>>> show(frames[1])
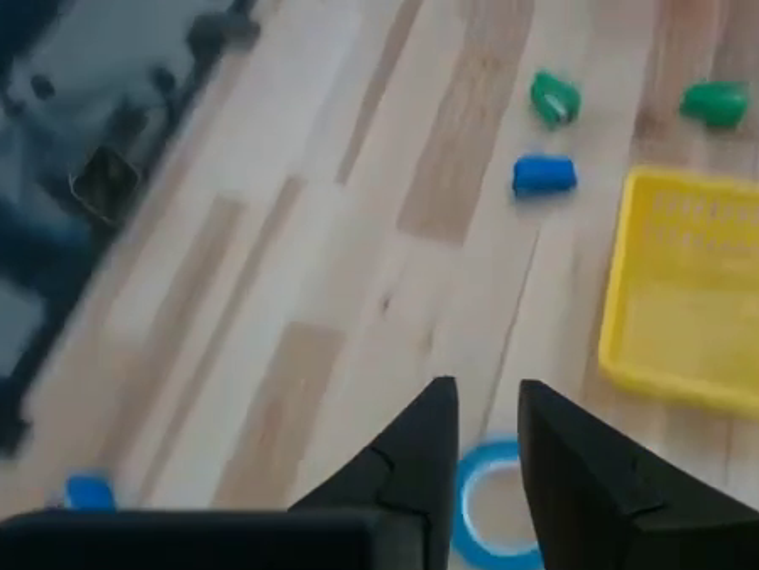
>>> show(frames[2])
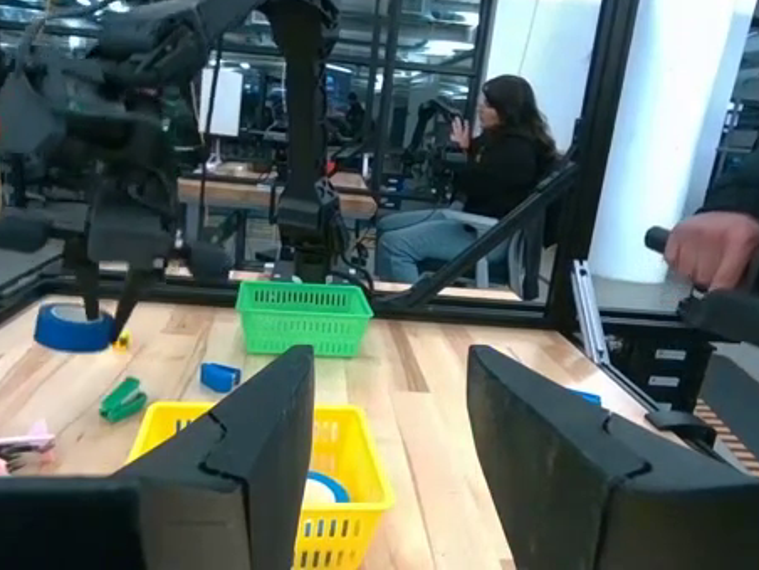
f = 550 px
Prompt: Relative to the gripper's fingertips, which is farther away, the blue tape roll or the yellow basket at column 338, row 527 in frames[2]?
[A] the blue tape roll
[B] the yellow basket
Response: [A] the blue tape roll

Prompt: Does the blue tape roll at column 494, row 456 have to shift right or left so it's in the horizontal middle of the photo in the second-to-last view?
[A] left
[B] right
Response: [A] left

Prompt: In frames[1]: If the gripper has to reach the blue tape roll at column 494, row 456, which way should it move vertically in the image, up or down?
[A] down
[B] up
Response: [A] down

